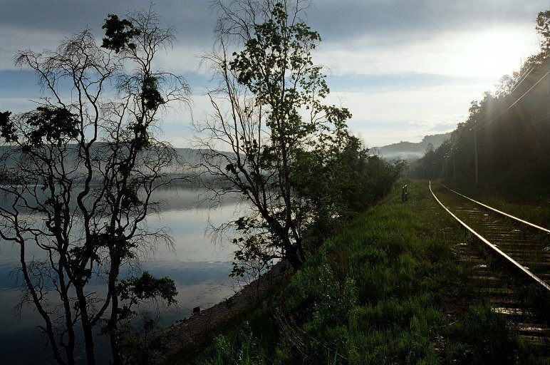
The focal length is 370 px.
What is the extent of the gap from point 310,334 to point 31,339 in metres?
25.8

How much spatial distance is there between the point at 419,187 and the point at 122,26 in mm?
46677

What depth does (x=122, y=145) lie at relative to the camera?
1488 cm

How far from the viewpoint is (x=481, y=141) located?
69.1 meters

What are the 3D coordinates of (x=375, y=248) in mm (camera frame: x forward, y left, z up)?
(10406, -2826, -1861)

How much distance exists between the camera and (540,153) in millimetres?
44812

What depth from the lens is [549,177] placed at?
109ft

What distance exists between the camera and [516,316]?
17.0 ft

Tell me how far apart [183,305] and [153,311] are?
7.81ft

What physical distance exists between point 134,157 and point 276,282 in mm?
11379

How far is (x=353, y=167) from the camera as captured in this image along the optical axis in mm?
38406

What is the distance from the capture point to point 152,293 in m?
15.1

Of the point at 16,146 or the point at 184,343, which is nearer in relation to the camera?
the point at 16,146

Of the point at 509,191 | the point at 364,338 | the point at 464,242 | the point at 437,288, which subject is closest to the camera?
the point at 364,338

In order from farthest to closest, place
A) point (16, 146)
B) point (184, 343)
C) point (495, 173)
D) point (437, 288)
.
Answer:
1. point (495, 173)
2. point (184, 343)
3. point (16, 146)
4. point (437, 288)

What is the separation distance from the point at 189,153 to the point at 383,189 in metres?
34.7

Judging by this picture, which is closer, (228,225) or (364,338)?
(364,338)

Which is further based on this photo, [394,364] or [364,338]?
[364,338]

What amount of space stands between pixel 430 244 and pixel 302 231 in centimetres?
836

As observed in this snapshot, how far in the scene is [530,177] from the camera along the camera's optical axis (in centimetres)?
3662

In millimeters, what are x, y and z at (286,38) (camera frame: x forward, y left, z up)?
(16031, -511, 6275)

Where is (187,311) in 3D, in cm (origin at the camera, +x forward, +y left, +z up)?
(2853, 681, -996)

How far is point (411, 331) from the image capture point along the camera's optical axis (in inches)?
196
